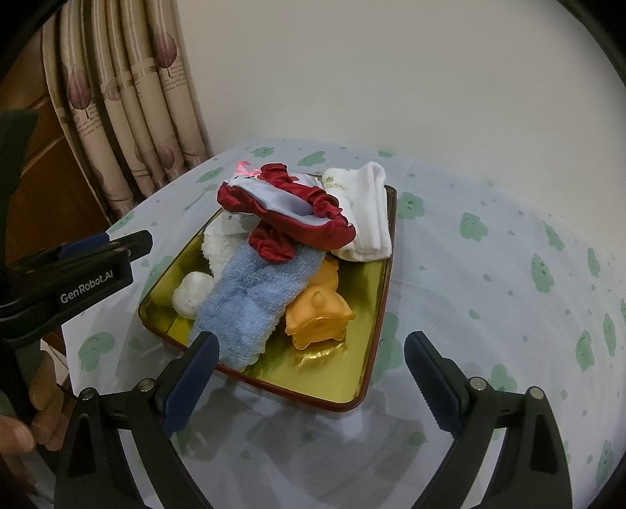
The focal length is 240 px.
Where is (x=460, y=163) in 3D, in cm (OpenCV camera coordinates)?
(24.2, -16.7, 31.8)

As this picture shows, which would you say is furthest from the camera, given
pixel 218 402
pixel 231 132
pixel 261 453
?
pixel 231 132

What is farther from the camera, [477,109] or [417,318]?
[477,109]

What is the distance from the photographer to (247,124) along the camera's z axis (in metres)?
0.455

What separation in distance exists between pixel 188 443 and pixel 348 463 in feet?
0.432

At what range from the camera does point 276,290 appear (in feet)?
0.496

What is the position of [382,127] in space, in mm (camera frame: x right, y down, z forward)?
(116, -231, 346)

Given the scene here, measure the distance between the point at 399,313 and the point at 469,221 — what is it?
0.202 metres

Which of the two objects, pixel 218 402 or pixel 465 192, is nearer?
pixel 218 402

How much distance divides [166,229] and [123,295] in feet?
0.401

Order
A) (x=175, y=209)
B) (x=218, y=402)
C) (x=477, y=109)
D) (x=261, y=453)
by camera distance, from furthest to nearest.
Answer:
(x=175, y=209) → (x=477, y=109) → (x=218, y=402) → (x=261, y=453)

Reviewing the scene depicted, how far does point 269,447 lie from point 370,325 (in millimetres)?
135

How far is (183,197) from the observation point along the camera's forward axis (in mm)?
362

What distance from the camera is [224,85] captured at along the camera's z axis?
403mm

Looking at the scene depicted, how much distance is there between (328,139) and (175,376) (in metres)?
0.443

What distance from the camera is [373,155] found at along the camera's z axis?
0.395 m

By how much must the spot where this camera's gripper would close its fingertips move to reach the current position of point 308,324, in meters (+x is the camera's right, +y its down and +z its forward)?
(-0.005, 0.003, 0.026)

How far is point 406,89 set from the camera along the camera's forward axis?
0.278m

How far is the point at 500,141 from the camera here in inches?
9.85

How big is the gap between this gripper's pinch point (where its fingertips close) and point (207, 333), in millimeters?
59

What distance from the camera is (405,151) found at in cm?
35.9

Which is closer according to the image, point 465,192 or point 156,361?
point 156,361

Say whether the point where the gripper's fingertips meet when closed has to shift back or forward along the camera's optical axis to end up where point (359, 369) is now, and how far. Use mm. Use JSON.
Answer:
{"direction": "forward", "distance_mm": 48}

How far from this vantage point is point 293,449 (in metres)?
0.144

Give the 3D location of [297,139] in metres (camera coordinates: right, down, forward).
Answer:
(-0.032, -0.249, 0.436)

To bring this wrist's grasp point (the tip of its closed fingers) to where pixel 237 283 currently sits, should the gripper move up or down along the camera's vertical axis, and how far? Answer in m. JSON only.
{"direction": "up", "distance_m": 0.023}

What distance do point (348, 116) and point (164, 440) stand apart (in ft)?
1.470
